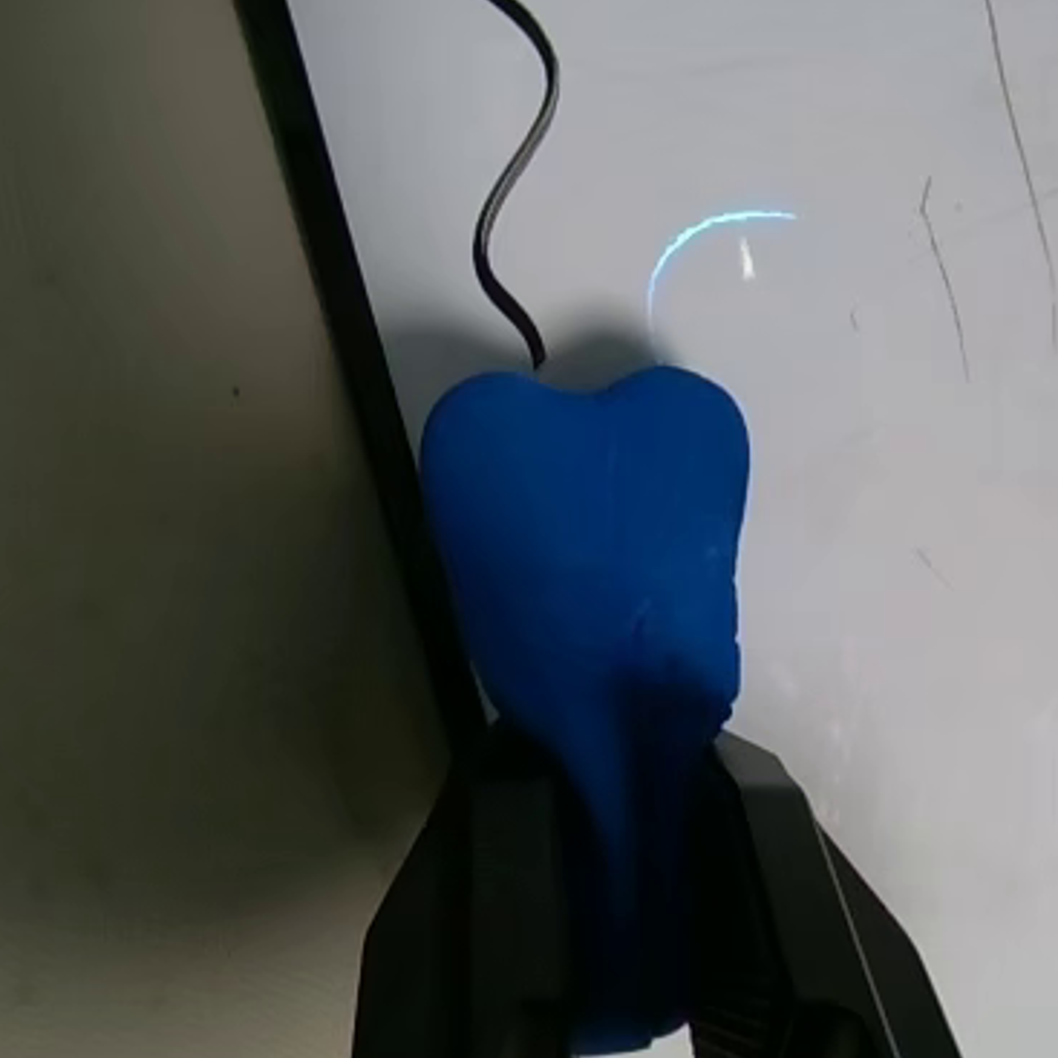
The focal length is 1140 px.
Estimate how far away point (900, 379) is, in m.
0.141
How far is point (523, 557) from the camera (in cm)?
11.7
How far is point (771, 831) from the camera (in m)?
0.104
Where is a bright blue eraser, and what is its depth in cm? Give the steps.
Pixel: (586, 598)
Edges: (582, 393), (605, 1050)
Size in pixels = √((605 − 582)² + (1050 − 393)²) = 657 px
Physical size ≈ 6.8 cm
Depth = focal length × physical size ÷ size in pixels = 1140 × 6.8 ÷ 657 = 11.8 cm
